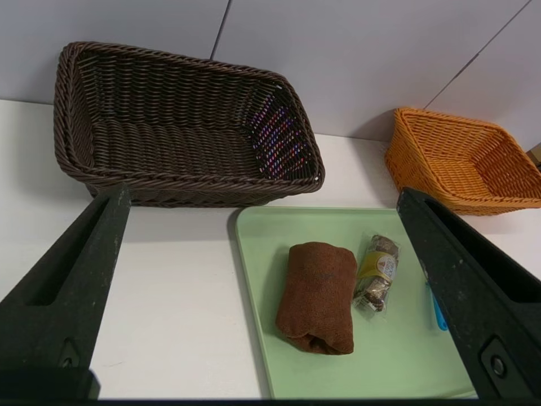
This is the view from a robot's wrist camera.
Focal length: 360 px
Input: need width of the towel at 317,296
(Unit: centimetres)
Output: 7.8 centimeters
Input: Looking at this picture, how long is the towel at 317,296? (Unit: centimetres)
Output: 11.1 centimeters
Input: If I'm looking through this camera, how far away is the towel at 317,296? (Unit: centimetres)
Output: 38.3 centimeters
